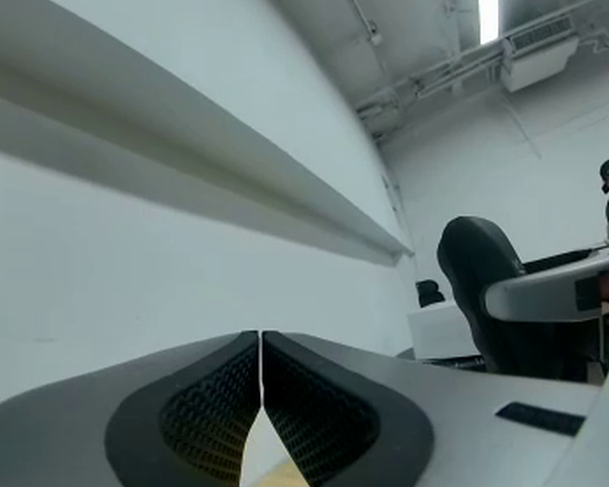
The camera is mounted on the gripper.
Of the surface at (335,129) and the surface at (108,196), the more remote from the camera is the surface at (335,129).
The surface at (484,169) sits 2.77 m from the camera.
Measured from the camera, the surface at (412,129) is 3.25 m away.
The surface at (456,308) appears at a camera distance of 1.21 m.
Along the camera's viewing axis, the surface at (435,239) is 2.98 m out.
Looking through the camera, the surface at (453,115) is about 2.99 m away.
